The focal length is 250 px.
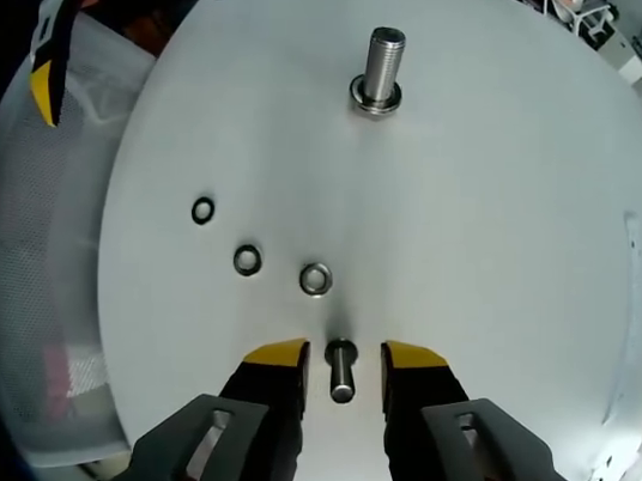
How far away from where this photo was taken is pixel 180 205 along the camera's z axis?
0.16m

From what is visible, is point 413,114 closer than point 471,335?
No

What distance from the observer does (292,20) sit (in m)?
0.18

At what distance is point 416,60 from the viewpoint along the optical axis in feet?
0.55

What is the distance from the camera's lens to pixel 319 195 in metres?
0.15

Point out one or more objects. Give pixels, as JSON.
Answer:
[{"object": "small bolt", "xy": [341, 367]}]

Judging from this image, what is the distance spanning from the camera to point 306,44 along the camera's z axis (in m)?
0.17

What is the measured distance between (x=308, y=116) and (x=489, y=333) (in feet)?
0.63

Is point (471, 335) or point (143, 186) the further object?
point (143, 186)

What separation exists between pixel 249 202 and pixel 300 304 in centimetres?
6.9

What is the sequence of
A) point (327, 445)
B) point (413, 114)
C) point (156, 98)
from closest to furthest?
point (327, 445) < point (413, 114) < point (156, 98)

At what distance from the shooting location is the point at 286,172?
0.16m

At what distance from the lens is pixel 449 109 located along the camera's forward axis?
0.518 ft

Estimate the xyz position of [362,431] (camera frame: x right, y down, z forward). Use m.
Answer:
(0.024, 0.123, 0.128)

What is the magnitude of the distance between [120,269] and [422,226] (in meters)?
0.22

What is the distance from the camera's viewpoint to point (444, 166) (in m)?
0.15

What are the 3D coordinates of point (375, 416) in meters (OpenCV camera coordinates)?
(0.032, 0.111, 0.129)

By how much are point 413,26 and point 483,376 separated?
1.030 ft
